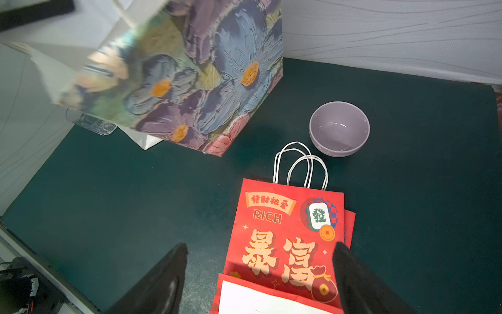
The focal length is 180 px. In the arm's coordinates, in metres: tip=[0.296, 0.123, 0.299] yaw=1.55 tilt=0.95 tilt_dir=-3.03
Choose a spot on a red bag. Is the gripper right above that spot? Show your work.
Red bag: at (285, 238)
Where the gripper would land: (282, 252)
Offset right in the image ≈ 0.008 m
Offset up in the image ≈ 0.022 m
Image right, in the arm's axes = (cos(yaw), sin(yaw)) = (cos(1.55), sin(1.55)) = (0.021, 1.000)
Image up, in the arm's axes = (-sin(yaw), cos(yaw)) = (-1.000, 0.021)
Move = offset right · image right + offset up · image up = 0.008 · (0.021, 1.000) + 0.022 · (-1.000, 0.021) = (-0.022, 0.008) m
Goal = tip + move = (0.296, 0.123) + (-0.022, 0.008) = (0.274, 0.131) m
Length of the move = √((-0.022)² + 0.008²) = 0.023 m
Lined up (within 0.02 m)? 0.023 ≥ 0.02, so no
